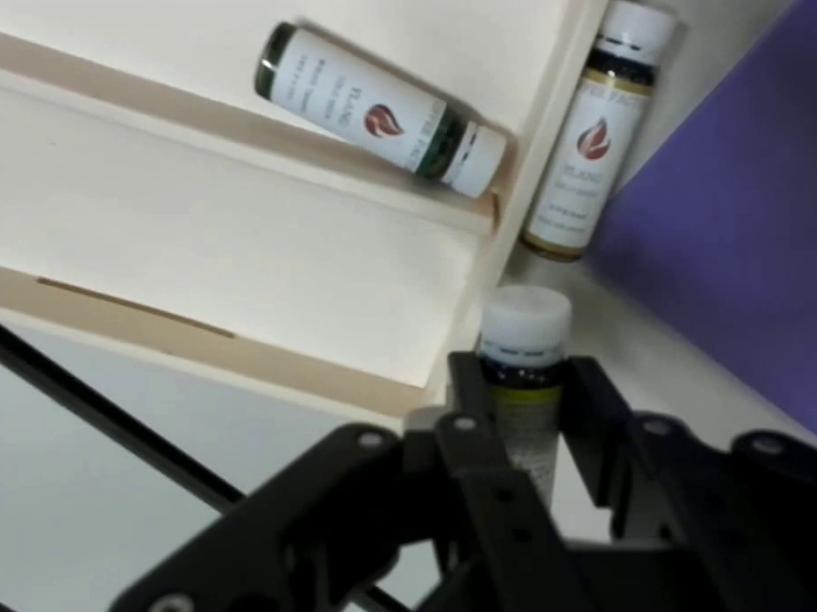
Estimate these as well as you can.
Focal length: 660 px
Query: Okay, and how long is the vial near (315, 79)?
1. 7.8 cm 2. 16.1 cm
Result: 1.
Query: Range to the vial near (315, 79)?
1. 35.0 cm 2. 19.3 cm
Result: 2.
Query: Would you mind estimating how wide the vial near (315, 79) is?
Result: 2.3 cm
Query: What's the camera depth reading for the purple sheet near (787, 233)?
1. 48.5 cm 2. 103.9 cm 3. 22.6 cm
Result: 3.
